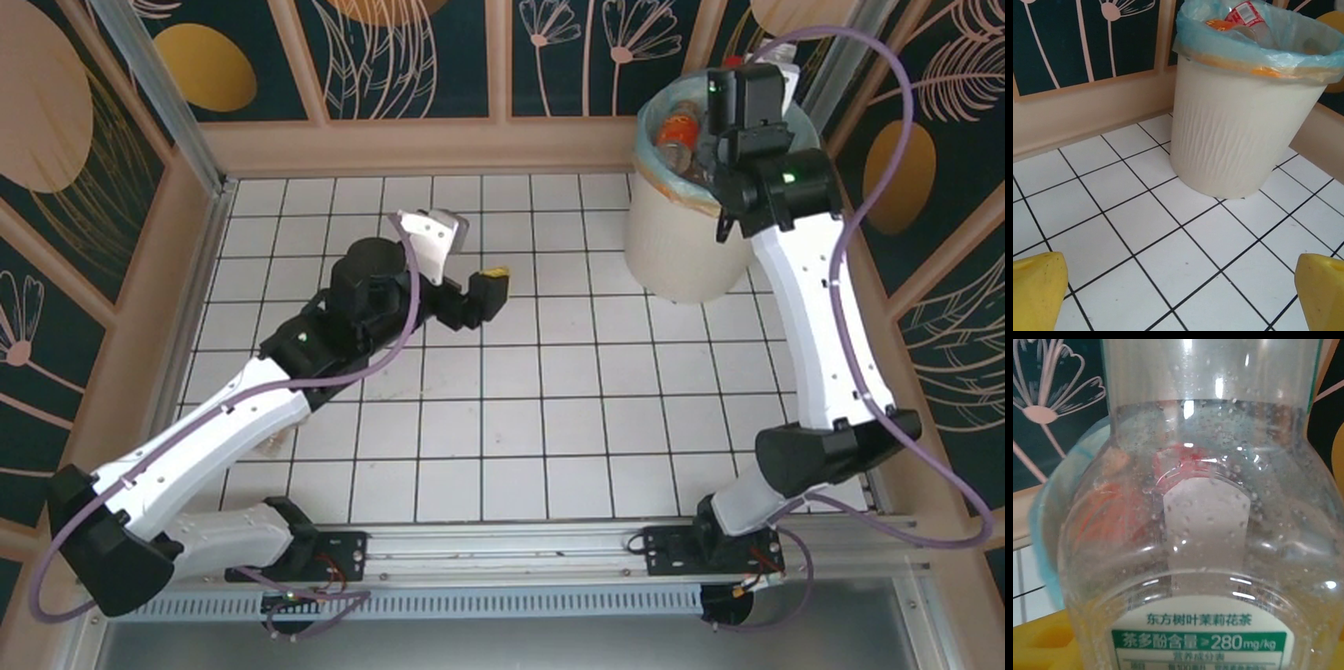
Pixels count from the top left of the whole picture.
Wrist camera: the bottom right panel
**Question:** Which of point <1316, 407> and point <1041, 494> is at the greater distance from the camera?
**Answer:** point <1316, 407>

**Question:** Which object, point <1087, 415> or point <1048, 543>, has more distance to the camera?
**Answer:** point <1087, 415>

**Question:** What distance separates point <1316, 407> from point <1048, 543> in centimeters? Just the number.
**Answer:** 43.3

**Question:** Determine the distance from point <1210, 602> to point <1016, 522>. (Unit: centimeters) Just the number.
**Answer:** 61.8

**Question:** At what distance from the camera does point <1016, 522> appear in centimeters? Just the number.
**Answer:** 55.9

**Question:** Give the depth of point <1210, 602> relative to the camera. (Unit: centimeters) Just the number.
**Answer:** 3.8

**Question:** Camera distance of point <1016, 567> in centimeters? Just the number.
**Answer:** 53.6

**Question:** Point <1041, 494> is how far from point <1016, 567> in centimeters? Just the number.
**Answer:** 36.1

